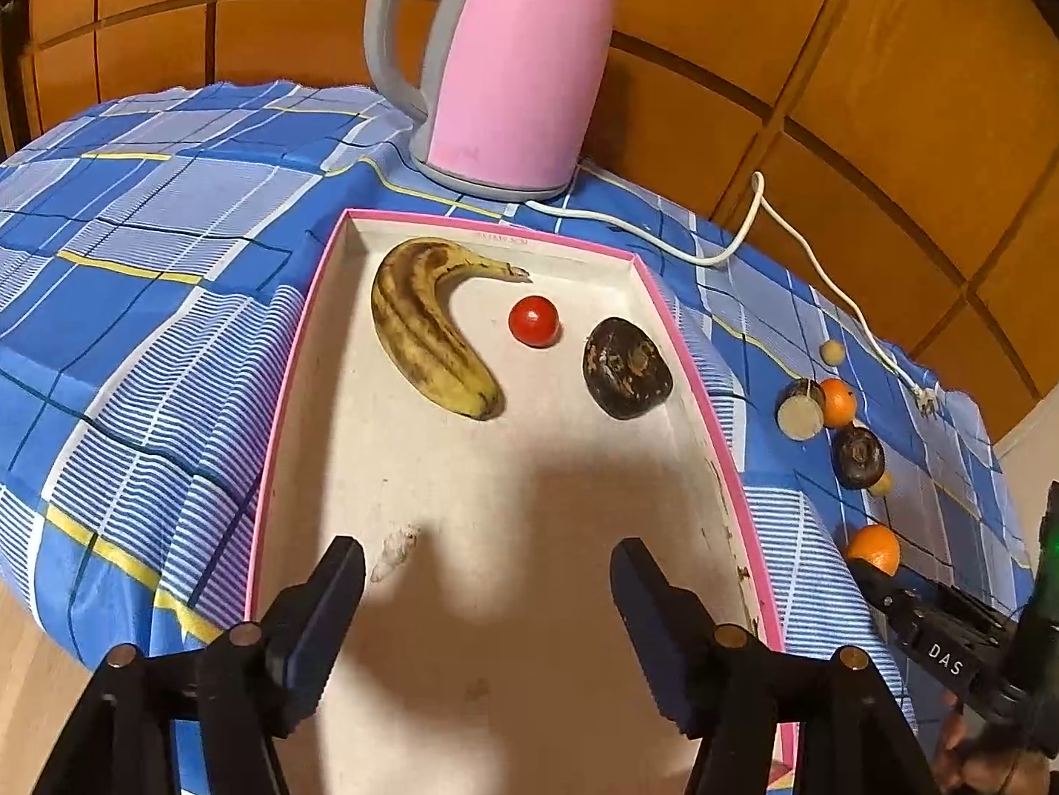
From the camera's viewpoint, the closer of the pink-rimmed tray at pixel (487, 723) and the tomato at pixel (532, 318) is the pink-rimmed tray.
